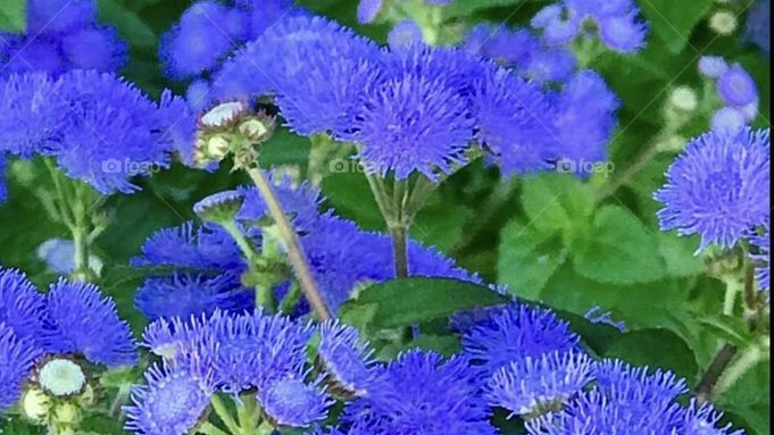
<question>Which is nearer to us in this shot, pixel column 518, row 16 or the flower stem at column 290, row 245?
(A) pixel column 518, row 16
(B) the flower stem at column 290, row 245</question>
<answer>B</answer>
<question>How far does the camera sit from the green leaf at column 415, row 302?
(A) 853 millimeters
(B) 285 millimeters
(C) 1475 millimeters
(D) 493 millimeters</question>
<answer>D</answer>
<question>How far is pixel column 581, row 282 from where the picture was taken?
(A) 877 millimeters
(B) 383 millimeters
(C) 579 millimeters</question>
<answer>C</answer>
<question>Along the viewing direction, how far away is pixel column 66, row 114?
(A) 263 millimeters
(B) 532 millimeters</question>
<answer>B</answer>
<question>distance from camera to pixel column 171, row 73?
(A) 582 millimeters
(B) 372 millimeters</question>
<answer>A</answer>
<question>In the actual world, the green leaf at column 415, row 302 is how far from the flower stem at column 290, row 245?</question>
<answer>29 millimeters</answer>
